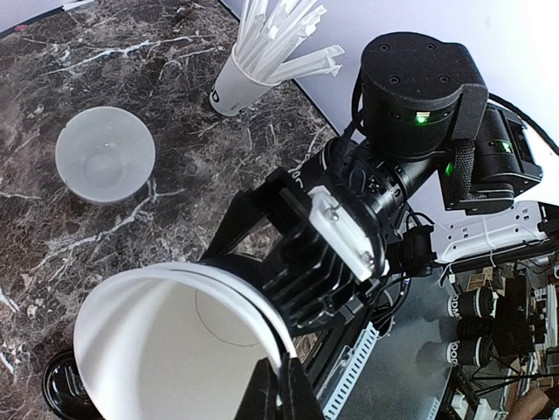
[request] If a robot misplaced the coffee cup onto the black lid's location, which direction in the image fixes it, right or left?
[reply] right
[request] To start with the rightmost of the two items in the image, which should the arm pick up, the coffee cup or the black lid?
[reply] the coffee cup
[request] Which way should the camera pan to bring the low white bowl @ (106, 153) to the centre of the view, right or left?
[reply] left
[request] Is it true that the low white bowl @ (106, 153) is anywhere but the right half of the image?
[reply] yes
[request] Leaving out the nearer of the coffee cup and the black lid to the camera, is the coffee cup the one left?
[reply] no
